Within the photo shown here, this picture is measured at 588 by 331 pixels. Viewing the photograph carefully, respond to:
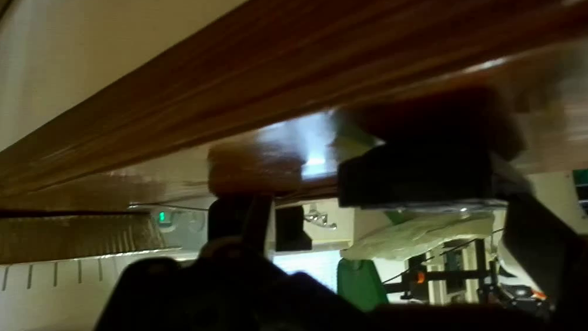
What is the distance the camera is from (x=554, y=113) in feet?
0.42

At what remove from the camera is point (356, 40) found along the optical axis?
10.8 centimetres

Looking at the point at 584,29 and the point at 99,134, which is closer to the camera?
the point at 584,29

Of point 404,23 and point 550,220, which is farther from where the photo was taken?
point 550,220

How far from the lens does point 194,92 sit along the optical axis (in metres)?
0.16

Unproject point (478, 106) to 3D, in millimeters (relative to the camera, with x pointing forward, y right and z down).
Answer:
(120, 53, -17)

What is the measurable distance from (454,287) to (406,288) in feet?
0.53

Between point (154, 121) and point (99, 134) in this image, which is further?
point (99, 134)

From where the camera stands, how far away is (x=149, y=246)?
647 mm

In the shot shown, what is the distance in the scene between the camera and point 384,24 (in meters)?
0.10

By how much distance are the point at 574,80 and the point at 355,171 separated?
0.08 meters

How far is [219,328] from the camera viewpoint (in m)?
0.12

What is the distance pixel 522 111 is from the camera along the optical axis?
4.94 inches

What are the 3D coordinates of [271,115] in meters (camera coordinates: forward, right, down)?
(0.137, -0.007, -0.016)

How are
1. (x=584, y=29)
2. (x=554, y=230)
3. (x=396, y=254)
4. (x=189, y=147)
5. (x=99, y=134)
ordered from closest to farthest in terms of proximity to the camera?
(x=584, y=29) < (x=554, y=230) < (x=189, y=147) < (x=99, y=134) < (x=396, y=254)

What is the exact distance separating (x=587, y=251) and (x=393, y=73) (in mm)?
71

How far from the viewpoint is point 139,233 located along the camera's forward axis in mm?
649

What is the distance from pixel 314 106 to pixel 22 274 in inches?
21.97

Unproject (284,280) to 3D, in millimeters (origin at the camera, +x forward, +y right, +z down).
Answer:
(96, -2, 25)

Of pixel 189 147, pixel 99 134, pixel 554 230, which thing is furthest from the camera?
pixel 99 134

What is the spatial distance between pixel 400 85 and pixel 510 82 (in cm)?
2.6

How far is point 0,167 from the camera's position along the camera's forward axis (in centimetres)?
36.2

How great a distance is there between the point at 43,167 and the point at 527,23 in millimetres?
296
